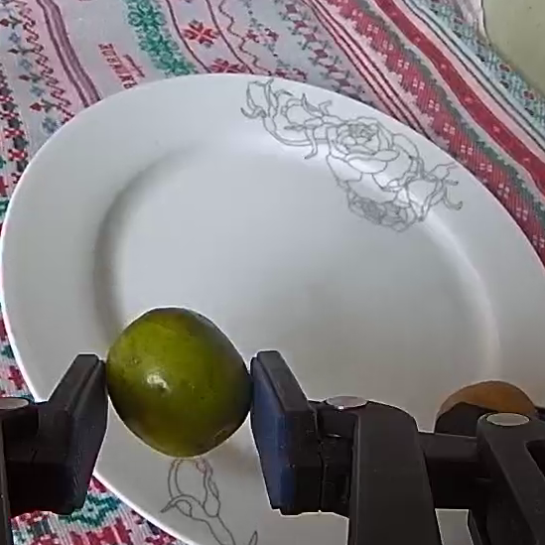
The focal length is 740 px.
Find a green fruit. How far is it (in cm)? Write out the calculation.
Location: (174, 374)
Endpoints: (127, 327), (227, 437)
Size in pixels = √((227 - 127)² + (437 - 327)²) = 149 px
True size ≈ 3.0 cm
Depth = focal length · true size / size in pixels = 740 · 3.0 / 149 = 14.9 cm
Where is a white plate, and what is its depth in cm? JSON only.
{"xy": [290, 212], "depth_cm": 27.6}
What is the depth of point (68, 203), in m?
0.245
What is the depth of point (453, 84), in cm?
37.0
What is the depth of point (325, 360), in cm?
23.4
